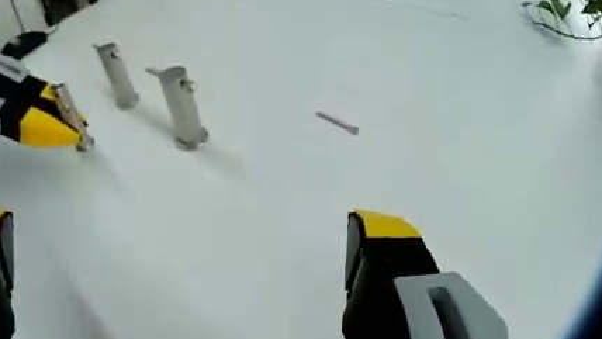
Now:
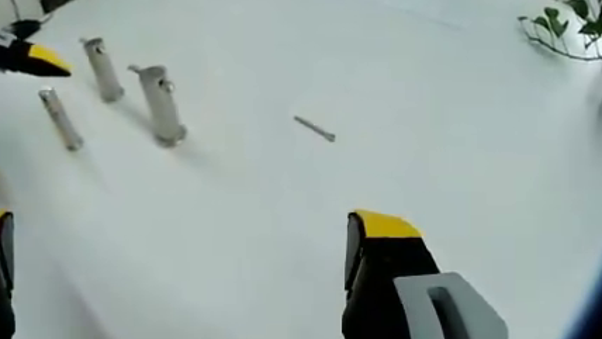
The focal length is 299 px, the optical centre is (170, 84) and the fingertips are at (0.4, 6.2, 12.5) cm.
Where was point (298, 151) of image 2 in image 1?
[318, 148]
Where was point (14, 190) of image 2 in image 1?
[27, 198]
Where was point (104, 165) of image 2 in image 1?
[121, 170]
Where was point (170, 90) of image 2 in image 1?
[192, 90]
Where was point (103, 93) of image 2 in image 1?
[118, 99]
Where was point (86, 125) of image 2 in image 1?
[101, 132]
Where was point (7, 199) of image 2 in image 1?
[16, 204]
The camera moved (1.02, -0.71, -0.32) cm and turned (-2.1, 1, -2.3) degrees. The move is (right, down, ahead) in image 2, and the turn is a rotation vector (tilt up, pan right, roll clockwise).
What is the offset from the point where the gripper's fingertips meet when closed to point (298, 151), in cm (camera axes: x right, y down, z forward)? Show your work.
In image 1: (318, 148)
Lens distortion: too large to triangulate
Estimated depth ≈ 20.1 cm
Right of the camera ≈ 9.3 cm
Down from the camera ≈ 4.9 cm
Offset = (right, down, depth) - fingertips = (9.3, 4.9, 20.1) - (0.4, 6.2, 12.5) = (8.9, -1.3, 7.6) cm
Between the fingers? no
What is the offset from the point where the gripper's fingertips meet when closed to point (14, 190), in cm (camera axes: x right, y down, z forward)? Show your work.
In image 1: (27, 198)
Lens distortion: too large to triangulate
Estimated depth ≈ 22.5 cm
Right of the camera ≈ -13.7 cm
Down from the camera ≈ 9.3 cm
Offset = (right, down, depth) - fingertips = (-13.7, 9.3, 22.5) - (0.4, 6.2, 12.5) = (-14.1, 3.1, 10.0) cm
Between the fingers? no
